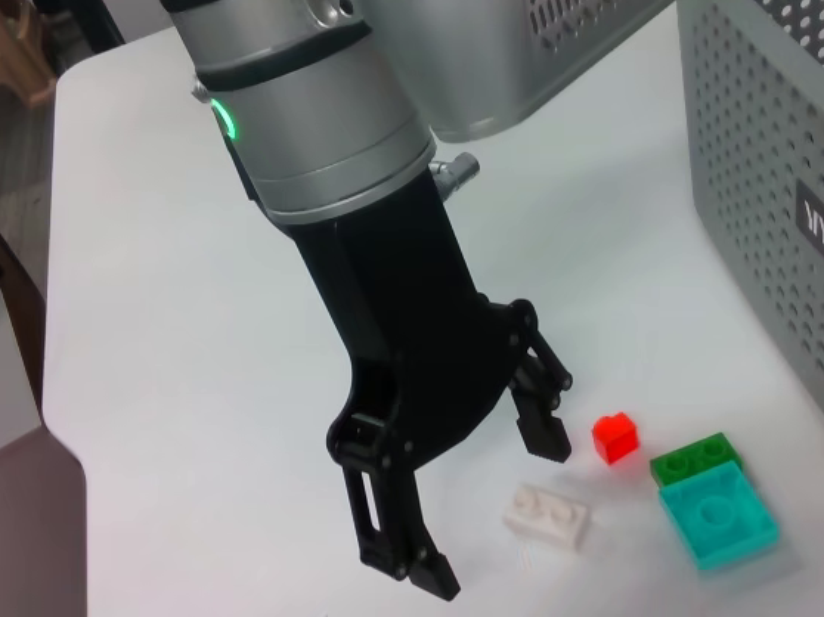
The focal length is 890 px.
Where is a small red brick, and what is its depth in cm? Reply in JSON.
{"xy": [615, 434], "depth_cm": 36.4}
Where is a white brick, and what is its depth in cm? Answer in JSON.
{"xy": [548, 514], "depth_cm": 36.2}
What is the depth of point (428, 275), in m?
0.259
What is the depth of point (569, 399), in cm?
40.0
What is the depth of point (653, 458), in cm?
36.6
